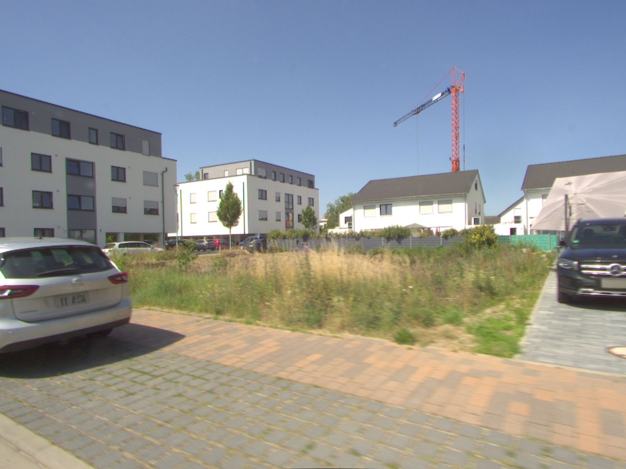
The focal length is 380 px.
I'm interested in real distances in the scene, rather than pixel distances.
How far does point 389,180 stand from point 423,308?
1863 inches

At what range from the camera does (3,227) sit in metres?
29.3

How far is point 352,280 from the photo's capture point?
641 cm

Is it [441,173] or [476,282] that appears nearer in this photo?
[476,282]

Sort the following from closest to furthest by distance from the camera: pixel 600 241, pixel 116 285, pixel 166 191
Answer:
pixel 116 285
pixel 600 241
pixel 166 191

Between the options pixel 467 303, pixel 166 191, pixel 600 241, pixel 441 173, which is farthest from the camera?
pixel 441 173

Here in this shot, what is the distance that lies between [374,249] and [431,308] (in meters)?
26.5

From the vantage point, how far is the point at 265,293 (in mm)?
7324

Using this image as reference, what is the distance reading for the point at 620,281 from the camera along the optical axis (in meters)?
6.35

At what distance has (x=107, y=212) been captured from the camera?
35.8m

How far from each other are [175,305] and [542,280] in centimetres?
1009

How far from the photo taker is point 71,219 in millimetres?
33191

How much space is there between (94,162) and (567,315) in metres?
37.9

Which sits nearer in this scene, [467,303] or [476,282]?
[467,303]

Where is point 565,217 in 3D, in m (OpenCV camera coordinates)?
(8.84, -0.58, 13.14)

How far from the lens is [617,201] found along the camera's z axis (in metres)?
11.8

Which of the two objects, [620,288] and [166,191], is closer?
[620,288]

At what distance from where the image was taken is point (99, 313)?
4.74 metres

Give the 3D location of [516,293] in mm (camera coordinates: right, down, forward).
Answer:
(4829, 1343, 8907)

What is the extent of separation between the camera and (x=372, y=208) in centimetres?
4722

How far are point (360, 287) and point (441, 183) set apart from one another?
42309mm

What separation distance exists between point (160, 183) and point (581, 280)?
40.4m

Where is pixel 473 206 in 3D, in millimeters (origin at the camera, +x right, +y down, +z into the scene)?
(18883, -3106, 44520)
